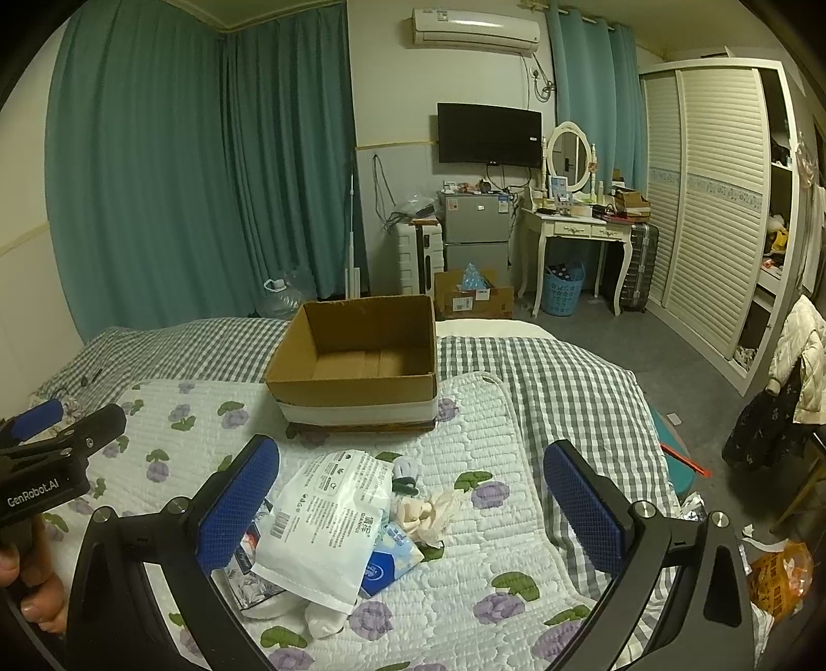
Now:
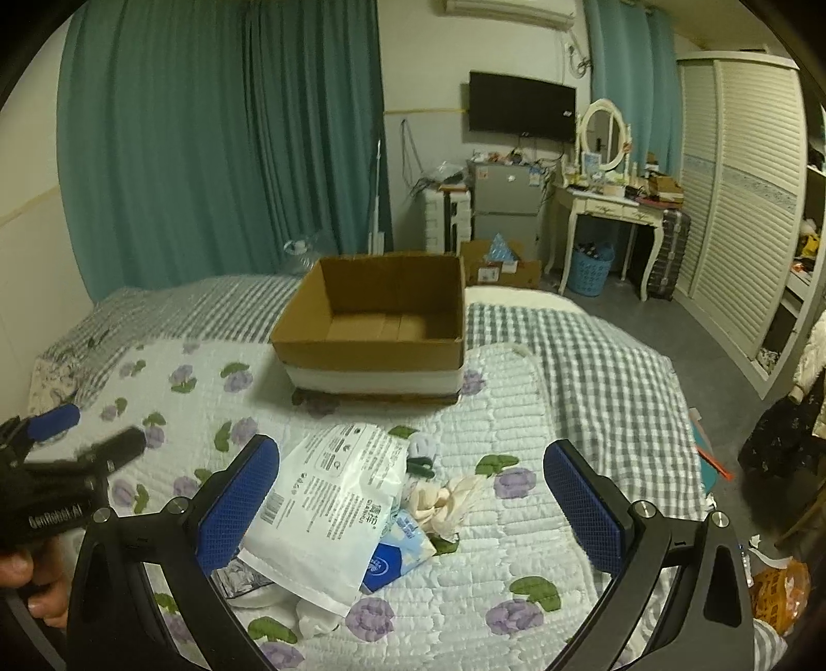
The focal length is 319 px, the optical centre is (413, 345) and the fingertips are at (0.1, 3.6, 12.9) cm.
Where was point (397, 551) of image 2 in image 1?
[389, 558]
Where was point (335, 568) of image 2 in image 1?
[338, 571]
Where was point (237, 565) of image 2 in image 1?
[250, 578]
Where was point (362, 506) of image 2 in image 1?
[357, 519]
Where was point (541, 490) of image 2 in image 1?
[515, 499]
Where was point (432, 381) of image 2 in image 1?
[410, 411]
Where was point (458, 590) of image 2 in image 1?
[447, 589]
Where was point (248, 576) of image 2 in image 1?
[260, 587]
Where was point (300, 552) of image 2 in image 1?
[306, 559]
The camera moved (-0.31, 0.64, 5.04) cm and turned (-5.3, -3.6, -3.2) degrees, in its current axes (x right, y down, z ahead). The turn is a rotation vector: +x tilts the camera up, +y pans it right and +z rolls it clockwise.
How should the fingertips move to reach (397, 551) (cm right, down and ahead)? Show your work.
Match in image 1: (389, 558)
Lens distortion: too large to triangulate
Depth by eye ≈ 23.6 cm
Right of the camera ≈ -1.4 cm
Down from the camera ≈ 18.0 cm
From the fingertips = (right, down, depth) - fingertips = (-1.4, 18.0, 23.6) - (0.1, 3.6, 12.9) = (-1.5, 14.4, 10.7) cm
Would the fingertips close on that exact spot? no
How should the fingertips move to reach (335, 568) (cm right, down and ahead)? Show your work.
Match in image 1: (338, 571)
Lens distortion: too large to triangulate
Depth by eye ≈ 18.5 cm
Right of the camera ≈ -5.6 cm
Down from the camera ≈ 16.1 cm
From the fingertips = (right, down, depth) - fingertips = (-5.6, 16.1, 18.5) - (0.1, 3.6, 12.9) = (-5.7, 12.5, 5.6) cm
Would the fingertips close on that exact spot? no
